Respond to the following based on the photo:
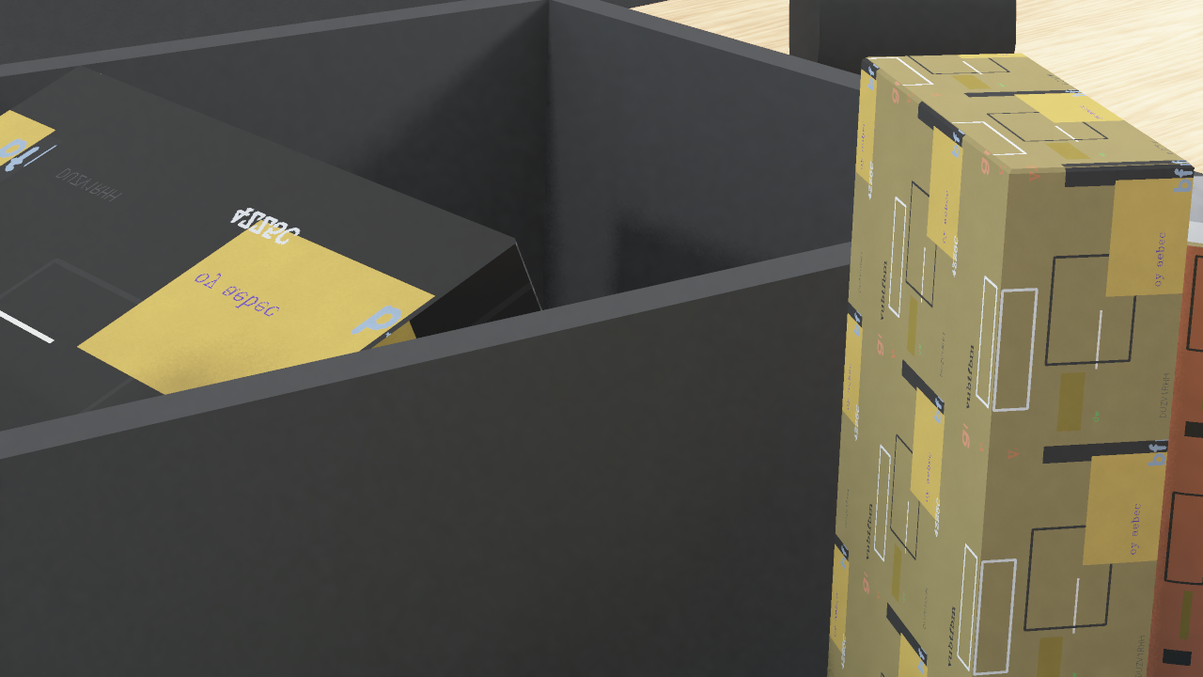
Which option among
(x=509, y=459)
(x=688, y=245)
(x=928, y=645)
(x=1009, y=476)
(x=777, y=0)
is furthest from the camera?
(x=777, y=0)

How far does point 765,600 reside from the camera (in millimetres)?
725

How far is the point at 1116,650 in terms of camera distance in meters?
0.59

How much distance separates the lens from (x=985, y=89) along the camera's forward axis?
0.61 m

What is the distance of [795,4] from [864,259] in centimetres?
43.9

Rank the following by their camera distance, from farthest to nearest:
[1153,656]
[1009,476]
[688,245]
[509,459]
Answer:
[688,245] > [1153,656] > [509,459] > [1009,476]

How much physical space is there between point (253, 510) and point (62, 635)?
4.9 centimetres

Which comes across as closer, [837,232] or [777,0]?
[837,232]

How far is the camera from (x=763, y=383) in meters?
0.70

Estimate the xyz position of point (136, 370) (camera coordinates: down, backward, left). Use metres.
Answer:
(0.008, -0.699, 0.113)

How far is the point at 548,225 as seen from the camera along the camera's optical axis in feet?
3.35

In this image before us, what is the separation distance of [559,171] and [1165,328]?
1.515 ft

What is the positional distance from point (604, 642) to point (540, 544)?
3.7cm

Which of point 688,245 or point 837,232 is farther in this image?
point 688,245

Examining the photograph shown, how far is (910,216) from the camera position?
0.61m

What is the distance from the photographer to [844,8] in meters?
1.02

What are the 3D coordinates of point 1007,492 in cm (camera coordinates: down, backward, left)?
(3.1, -57.5, -8.1)

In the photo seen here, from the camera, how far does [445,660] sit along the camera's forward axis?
0.66 m

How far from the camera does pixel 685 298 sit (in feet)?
2.24

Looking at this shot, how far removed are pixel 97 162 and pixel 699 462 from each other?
8.17 inches

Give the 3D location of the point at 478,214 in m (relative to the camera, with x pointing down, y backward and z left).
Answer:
(-0.043, -1.004, 0.043)

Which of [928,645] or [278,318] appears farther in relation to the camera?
[278,318]

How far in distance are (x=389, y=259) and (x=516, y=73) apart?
30.1 cm
